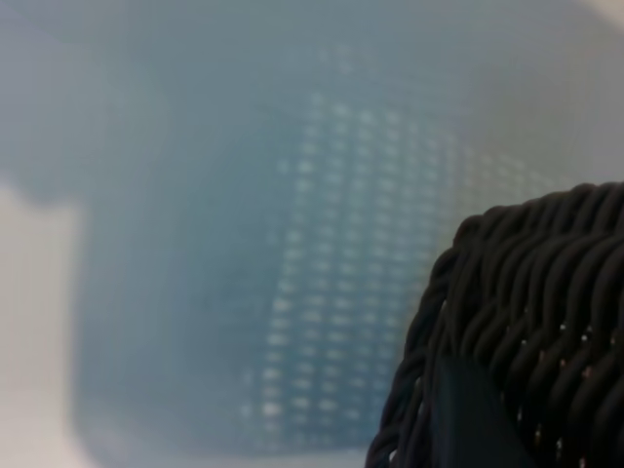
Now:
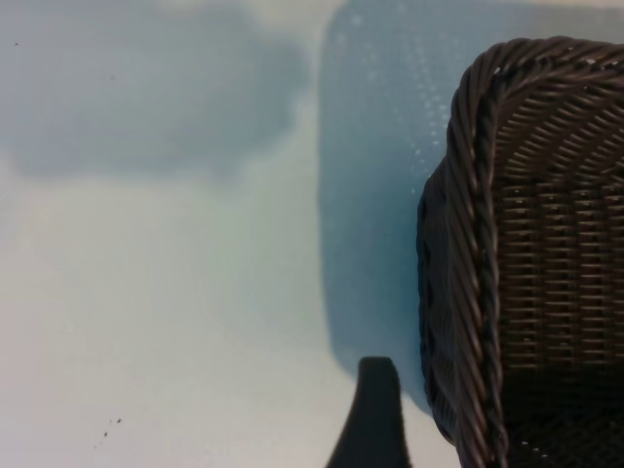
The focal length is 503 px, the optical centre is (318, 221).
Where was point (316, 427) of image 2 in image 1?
out of view
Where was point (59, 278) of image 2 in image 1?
out of view
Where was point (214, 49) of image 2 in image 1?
out of view
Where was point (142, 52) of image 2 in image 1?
out of view
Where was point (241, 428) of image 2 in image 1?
out of view
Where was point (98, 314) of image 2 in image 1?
out of view
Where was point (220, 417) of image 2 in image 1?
out of view
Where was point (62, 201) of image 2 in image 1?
out of view
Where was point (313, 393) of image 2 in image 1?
out of view
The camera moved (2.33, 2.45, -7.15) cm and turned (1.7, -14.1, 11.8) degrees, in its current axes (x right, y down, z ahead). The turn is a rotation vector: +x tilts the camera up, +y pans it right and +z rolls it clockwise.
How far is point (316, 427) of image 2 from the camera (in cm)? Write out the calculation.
Match in image 1: out of view, so can't triangulate
Estimated depth ≈ 23.9 cm
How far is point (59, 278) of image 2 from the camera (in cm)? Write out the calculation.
Match in image 1: out of view, so can't triangulate
Estimated depth ≈ 21.9 cm
